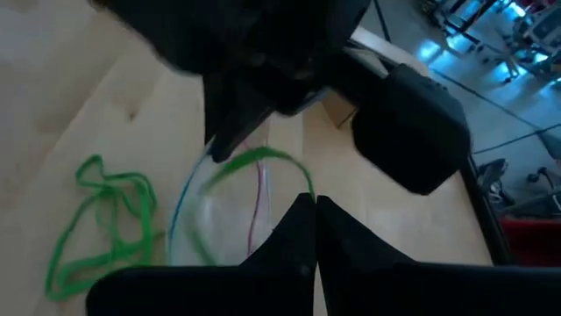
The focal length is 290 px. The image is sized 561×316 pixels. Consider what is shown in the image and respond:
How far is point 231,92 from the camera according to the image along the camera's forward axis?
0.482ft

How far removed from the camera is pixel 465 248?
1.222ft

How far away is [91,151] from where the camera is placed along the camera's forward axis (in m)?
0.23

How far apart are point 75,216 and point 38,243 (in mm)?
25

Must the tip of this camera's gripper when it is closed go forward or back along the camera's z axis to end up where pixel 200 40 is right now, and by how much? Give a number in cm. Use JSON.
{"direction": "back", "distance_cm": 4.3}

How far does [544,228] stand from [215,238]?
131.6 cm

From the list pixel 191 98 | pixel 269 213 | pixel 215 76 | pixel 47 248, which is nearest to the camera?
pixel 215 76

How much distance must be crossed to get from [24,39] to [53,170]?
0.453ft

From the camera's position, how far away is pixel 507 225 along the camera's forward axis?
3.562ft

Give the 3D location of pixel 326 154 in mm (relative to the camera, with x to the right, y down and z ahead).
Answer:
(53, -6, 350)

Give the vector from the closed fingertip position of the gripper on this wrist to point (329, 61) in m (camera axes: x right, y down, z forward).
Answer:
(0.008, -0.057, 0.004)

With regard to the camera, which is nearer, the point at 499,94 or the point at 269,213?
the point at 269,213

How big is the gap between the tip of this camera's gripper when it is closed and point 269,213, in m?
0.17

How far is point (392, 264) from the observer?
0.185 ft

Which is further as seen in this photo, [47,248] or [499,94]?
[499,94]

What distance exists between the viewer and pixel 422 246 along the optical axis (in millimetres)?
339

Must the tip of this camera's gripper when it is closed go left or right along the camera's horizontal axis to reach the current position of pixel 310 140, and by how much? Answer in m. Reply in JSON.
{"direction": "right", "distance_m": 0.023}

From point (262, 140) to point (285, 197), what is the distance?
0.07 meters

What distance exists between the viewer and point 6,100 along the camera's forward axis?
0.22m

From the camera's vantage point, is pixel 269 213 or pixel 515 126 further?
pixel 515 126

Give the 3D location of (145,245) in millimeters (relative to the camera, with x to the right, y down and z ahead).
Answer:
(-101, 63, 208)

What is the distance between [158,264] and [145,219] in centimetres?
3.6

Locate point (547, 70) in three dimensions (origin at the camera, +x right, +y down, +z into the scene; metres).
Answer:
(3.085, -1.034, 3.299)

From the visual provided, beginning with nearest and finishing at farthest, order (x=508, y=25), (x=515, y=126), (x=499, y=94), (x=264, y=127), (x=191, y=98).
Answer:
(x=191, y=98)
(x=264, y=127)
(x=515, y=126)
(x=499, y=94)
(x=508, y=25)

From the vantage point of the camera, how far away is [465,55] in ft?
10.85

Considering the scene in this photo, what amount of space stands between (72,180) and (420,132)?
0.768ft

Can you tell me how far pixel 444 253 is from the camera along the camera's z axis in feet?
1.15
